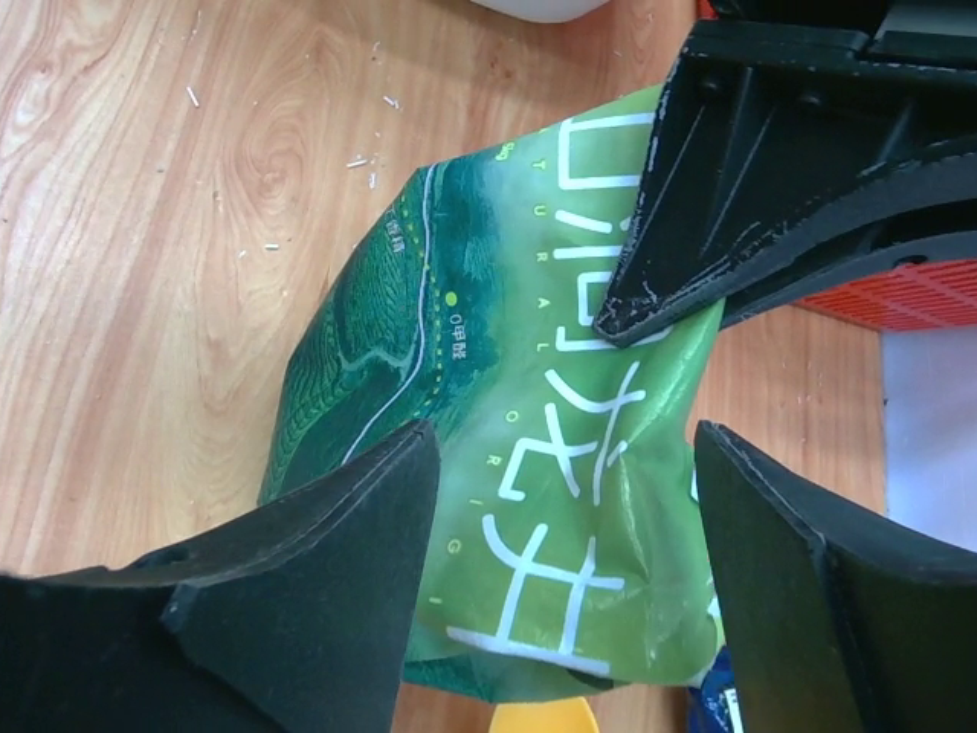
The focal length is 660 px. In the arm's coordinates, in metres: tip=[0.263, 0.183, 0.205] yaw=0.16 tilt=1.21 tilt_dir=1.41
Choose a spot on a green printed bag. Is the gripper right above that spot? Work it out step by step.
Green printed bag: at (568, 610)
Spot straight below the gripper: (458, 454)
Offset right in the image ≈ 0.010 m
Offset up in the image ≈ -0.037 m
Image right, in the arm's axes = (cos(yaw), sin(yaw)) = (cos(0.16), sin(0.16)) = (0.987, 0.159)
Image up, in the arm's axes = (-sin(yaw), cos(yaw)) = (-0.159, 0.987)
Move = offset right × image right + offset up × image up = 0.010 × (0.987, 0.159) + (-0.037) × (-0.159, 0.987) = (0.016, -0.035) m
Goal = tip + move = (0.263, 0.183) + (0.016, -0.035) = (0.279, 0.148) m
Distance to move = √(0.016² + (-0.035)²) = 0.038 m
Lined up (within 0.02 m)? 0.038 ≥ 0.02, so no
